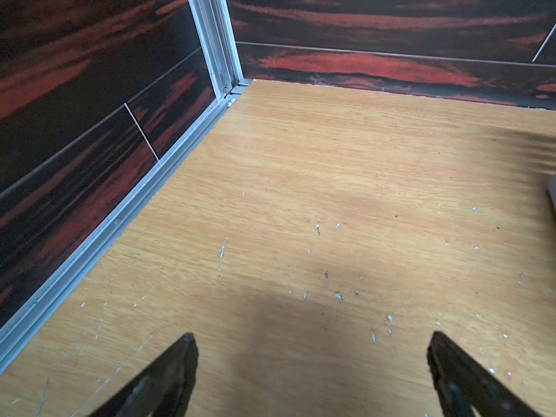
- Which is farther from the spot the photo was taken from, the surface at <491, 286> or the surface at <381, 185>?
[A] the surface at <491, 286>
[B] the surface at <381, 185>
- [B]
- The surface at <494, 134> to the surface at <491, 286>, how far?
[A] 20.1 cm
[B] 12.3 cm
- [A]
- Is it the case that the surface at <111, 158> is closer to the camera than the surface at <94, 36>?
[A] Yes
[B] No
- [B]
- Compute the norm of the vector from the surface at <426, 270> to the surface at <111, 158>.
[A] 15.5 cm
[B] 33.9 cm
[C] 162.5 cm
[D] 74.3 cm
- [B]
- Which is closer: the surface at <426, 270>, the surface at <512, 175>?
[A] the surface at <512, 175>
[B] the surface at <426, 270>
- [B]
